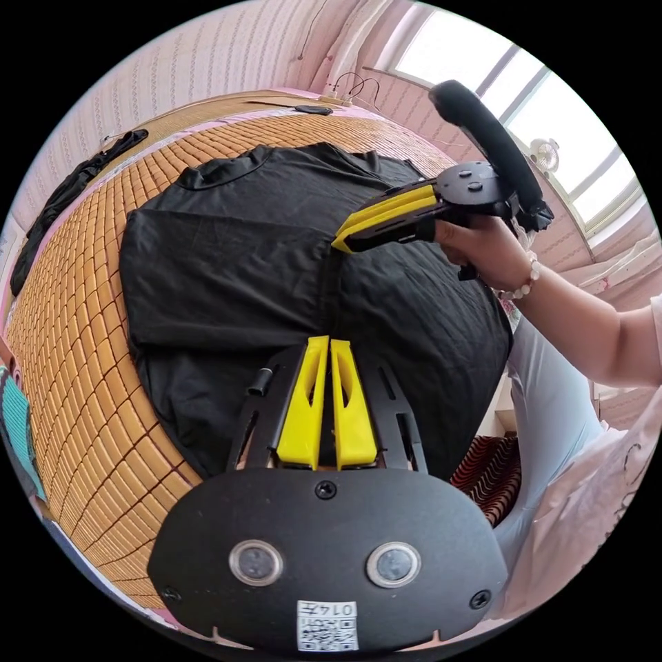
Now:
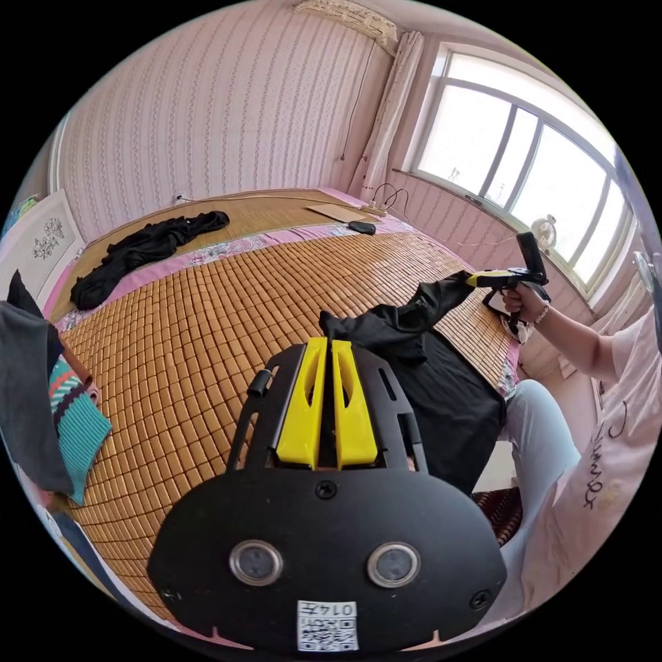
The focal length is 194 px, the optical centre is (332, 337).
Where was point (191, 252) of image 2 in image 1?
[99, 179]
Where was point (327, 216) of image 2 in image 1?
[270, 104]
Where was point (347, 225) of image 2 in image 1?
[293, 109]
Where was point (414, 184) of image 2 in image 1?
[389, 82]
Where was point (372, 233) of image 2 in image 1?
[327, 114]
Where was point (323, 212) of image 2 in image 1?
[267, 102]
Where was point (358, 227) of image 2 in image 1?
[307, 109]
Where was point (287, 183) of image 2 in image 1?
[231, 89]
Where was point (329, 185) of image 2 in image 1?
[284, 84]
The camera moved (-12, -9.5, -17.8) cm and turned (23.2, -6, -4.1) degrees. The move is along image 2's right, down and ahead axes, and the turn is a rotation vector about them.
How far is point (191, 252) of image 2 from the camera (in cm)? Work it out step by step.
In image 1: (99, 179)
Lens distortion: too large to triangulate
Depth by eye ≈ 60.7 cm
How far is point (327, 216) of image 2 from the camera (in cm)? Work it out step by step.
In image 1: (270, 104)
Lens distortion: too large to triangulate
Depth by eye ≈ 105.6 cm
